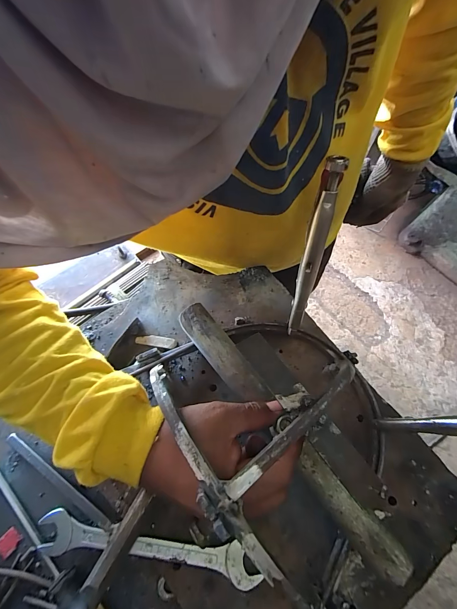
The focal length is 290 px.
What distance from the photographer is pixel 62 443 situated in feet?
0.677

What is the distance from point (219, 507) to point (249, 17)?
9.98 inches

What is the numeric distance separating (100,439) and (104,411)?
0.060ft

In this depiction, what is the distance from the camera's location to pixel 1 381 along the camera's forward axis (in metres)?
0.210

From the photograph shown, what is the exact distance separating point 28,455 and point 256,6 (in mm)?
404

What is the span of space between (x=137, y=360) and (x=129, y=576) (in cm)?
20.7

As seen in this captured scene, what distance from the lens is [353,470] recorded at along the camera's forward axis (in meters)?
0.209

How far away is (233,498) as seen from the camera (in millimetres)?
184

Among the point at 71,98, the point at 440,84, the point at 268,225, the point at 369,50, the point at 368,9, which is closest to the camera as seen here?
the point at 71,98

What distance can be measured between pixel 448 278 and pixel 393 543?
1.457m

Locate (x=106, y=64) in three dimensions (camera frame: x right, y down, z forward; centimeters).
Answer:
(-5.2, -10.3, 12.5)

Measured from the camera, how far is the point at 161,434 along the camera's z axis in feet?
0.715

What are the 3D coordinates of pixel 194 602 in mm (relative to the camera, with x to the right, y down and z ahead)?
(-30, 268, 262)

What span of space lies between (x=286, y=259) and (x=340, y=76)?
0.578 feet

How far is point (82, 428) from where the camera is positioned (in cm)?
20.7

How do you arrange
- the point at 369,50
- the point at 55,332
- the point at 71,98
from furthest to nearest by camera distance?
the point at 55,332 > the point at 369,50 > the point at 71,98

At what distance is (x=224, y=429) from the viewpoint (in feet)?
0.727

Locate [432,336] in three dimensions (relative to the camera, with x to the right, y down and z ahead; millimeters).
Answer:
(864, 137, 1237)

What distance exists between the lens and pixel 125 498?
28.8 centimetres

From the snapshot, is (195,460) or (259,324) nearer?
(195,460)

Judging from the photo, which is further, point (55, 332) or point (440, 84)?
point (440, 84)

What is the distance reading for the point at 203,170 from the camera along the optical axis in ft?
0.601

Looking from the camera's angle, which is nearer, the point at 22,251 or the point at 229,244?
the point at 22,251
